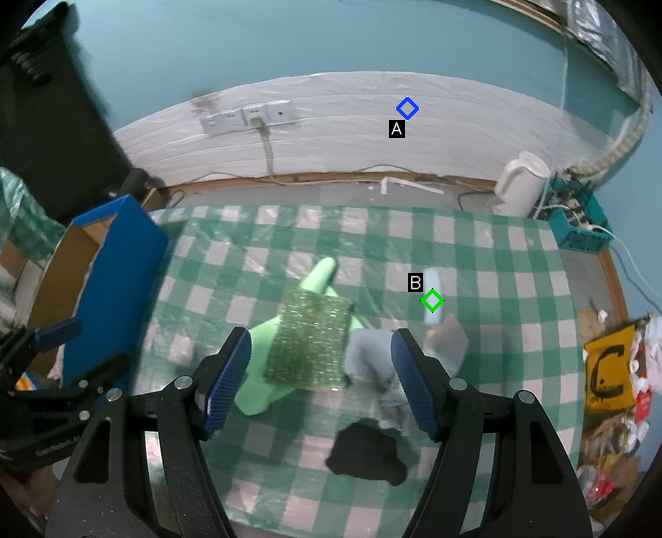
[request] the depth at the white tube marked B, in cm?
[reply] 26.3 cm
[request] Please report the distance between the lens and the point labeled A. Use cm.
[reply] 61.9 cm
